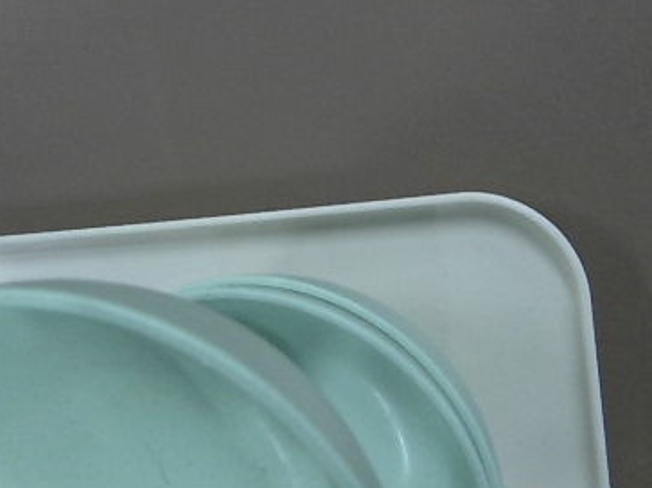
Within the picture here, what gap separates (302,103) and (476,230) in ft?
0.236

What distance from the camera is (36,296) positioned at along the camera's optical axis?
190mm

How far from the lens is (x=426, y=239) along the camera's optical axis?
0.876 ft

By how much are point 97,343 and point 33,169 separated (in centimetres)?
14.8

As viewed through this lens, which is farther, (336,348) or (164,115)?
(164,115)

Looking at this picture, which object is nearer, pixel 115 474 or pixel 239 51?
pixel 115 474

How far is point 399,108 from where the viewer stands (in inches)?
10.45

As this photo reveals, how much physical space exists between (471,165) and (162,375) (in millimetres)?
120

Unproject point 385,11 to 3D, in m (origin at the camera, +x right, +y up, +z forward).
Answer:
(0.019, 0.074, 0.262)

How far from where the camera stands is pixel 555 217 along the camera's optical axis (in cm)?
25.4

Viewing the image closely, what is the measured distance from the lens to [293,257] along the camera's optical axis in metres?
0.286

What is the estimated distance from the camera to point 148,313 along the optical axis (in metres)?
0.194

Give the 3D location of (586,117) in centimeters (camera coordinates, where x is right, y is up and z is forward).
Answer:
(7.8, 3.8, 24.6)

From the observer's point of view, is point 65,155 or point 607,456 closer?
point 607,456

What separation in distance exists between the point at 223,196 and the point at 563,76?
0.122 m

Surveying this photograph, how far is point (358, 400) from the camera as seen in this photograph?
0.264 m

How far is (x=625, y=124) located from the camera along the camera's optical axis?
24.3cm

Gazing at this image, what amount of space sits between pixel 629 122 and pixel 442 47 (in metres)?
0.061

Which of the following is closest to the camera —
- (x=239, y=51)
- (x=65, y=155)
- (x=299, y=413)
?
(x=299, y=413)

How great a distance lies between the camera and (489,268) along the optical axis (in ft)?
0.855

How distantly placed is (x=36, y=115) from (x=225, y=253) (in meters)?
0.093

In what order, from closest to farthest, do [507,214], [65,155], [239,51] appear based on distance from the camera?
1. [507,214]
2. [239,51]
3. [65,155]

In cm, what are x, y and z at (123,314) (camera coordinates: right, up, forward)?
(-4.7, -1.6, 19.3)
